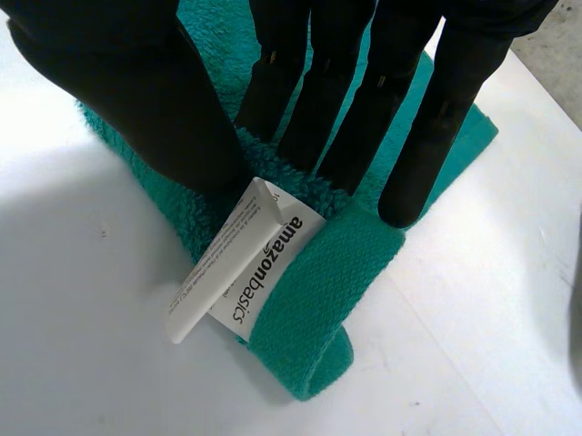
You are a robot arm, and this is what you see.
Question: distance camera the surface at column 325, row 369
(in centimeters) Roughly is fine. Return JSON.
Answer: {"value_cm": 12}

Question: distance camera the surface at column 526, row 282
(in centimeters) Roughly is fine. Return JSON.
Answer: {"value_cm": 23}

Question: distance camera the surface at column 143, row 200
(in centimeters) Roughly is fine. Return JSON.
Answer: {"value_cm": 13}

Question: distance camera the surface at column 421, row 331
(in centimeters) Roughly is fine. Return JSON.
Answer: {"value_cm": 16}

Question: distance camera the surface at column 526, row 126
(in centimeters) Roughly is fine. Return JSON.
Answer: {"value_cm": 38}

